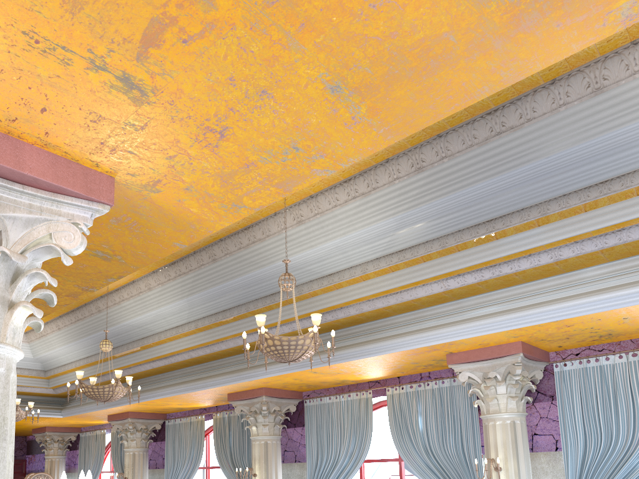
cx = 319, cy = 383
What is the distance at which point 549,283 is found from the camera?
20.1 ft

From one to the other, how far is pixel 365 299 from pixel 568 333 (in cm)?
252

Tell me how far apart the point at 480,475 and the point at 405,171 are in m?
4.58

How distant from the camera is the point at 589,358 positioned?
23.4 ft

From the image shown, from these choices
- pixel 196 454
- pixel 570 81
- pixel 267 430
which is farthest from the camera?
pixel 196 454

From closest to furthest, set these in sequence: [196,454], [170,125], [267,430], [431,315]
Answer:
[170,125] < [431,315] < [267,430] < [196,454]

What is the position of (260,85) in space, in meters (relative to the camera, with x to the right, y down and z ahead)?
(-0.23, -1.16, 2.08)

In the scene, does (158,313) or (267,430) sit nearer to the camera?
(158,313)

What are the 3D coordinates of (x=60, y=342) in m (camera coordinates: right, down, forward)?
(-5.44, -0.86, 11.21)

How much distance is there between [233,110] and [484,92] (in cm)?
103

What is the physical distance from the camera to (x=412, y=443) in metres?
8.84

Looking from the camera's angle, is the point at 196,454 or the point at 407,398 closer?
the point at 407,398

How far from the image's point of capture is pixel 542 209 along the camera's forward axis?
526 centimetres

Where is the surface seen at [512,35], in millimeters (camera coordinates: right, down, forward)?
(682, -1227, 1887)

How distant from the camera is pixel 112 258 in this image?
12.2 ft

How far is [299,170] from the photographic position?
2.69 m

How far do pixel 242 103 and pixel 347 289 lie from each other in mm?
4878

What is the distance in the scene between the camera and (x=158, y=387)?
10923 mm

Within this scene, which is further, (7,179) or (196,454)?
(196,454)

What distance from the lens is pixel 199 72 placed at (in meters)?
2.00

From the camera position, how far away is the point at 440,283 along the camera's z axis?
6.35m

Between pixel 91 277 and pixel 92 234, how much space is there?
0.80m

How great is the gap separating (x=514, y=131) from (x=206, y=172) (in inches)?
135
